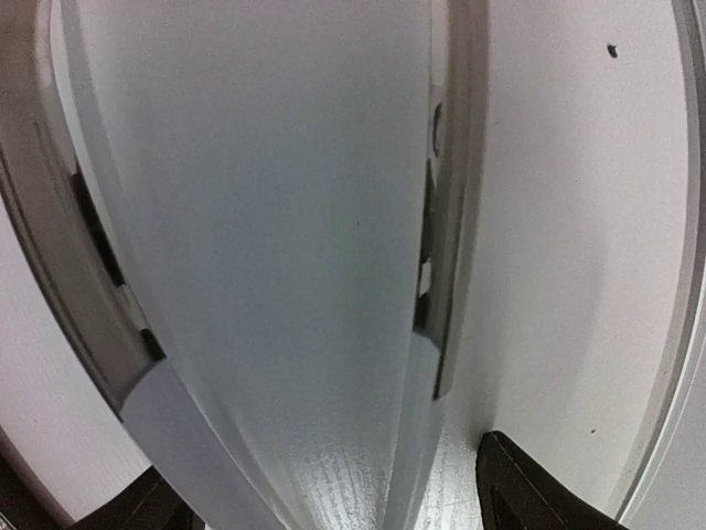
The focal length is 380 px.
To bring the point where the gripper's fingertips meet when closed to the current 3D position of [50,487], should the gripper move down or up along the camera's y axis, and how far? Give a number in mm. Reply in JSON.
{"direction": "down", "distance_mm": 38}

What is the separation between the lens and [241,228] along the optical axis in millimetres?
73

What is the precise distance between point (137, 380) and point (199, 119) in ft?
0.189

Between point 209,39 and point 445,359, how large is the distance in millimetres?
84

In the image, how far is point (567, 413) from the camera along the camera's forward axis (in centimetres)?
9.2

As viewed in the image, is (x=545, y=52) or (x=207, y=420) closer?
(x=545, y=52)

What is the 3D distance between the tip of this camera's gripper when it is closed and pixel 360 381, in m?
0.027

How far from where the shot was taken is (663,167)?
6.9 cm

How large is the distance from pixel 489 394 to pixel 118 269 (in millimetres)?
92

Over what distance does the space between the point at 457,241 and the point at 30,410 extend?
0.139 m

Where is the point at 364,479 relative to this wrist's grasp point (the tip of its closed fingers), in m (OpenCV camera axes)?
(0.006, 0.009, 0.003)

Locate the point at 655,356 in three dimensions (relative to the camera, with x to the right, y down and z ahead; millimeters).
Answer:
(96, 28, 87)

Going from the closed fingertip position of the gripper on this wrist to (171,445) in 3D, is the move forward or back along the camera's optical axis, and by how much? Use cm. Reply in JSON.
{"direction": "back", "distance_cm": 1.8}

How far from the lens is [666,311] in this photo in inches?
3.25

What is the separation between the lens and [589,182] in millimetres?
71

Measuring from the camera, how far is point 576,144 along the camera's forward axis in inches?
2.68

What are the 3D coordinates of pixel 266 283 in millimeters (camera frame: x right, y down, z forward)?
(-16, 4, 76)

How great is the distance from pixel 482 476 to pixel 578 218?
0.250ft

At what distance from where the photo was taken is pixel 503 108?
0.066 meters

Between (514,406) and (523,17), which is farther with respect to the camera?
(514,406)

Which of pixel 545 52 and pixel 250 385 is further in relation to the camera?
pixel 250 385

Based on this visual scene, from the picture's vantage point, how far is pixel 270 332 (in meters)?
0.080

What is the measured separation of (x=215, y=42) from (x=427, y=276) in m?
0.063

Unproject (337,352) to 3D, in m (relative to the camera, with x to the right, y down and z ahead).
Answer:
(-0.002, 0.019, 0.082)

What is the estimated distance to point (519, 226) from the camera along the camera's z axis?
7.4cm
